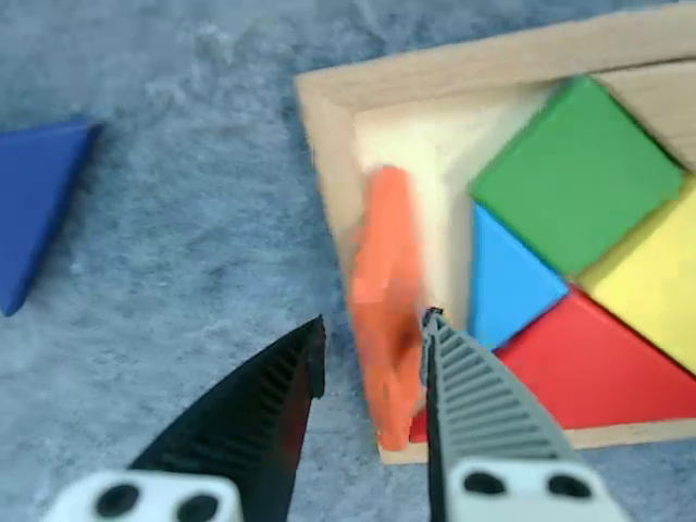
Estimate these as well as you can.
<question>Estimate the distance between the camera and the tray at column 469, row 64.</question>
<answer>0.107 meters</answer>
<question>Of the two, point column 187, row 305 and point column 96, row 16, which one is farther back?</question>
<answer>point column 187, row 305</answer>
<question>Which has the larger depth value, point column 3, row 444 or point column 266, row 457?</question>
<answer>point column 3, row 444</answer>
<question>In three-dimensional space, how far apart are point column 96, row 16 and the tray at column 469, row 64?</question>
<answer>0.085 meters</answer>
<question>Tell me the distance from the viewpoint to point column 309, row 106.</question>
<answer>0.113 meters</answer>
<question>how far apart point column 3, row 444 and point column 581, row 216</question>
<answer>0.199 meters</answer>
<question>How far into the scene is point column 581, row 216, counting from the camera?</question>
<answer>0.118 meters</answer>
